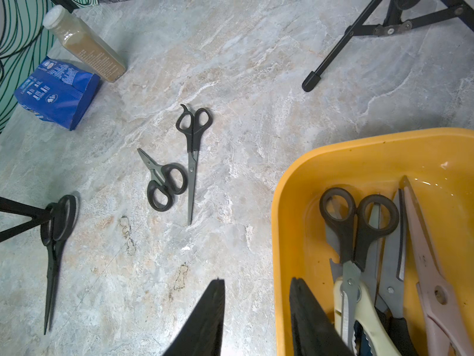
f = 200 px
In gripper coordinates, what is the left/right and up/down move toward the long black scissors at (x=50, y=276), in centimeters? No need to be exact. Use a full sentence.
Move the gripper 29 cm to the left and 16 cm down.
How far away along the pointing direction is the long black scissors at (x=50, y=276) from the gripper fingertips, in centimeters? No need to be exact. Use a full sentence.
The along-axis distance from the fingertips to the long black scissors at (x=50, y=276) works out to 13 cm.
